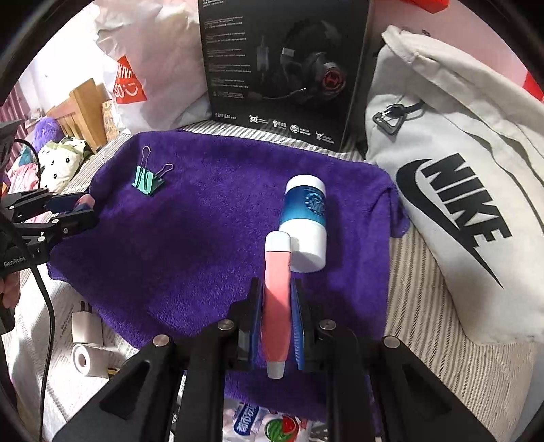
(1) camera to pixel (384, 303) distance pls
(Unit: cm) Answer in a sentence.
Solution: Measured from the camera, pixel (384, 303) is 12 centimetres away.
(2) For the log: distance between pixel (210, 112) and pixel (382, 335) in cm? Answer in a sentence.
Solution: The segment joining pixel (210, 112) and pixel (382, 335) has a length of 37 centimetres.
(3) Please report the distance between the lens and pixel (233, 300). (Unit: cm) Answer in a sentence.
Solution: Seen from the camera, pixel (233, 300) lies at a depth of 15 centimetres.
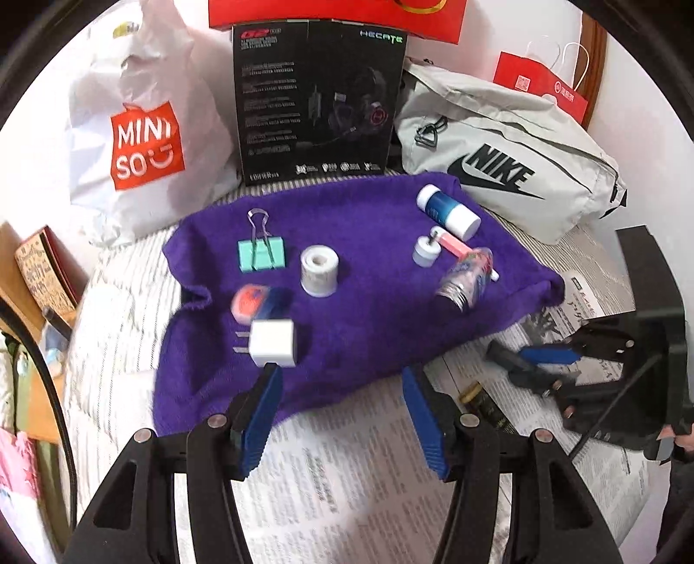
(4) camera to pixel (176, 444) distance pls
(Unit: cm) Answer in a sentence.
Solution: Measured from the camera, pixel (176, 444) is 7 centimetres away.
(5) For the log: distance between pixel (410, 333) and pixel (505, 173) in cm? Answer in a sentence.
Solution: The segment joining pixel (410, 333) and pixel (505, 173) has a length of 27 centimetres.
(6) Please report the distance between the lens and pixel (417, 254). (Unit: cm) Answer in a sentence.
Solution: Seen from the camera, pixel (417, 254) lies at a depth of 25 centimetres.
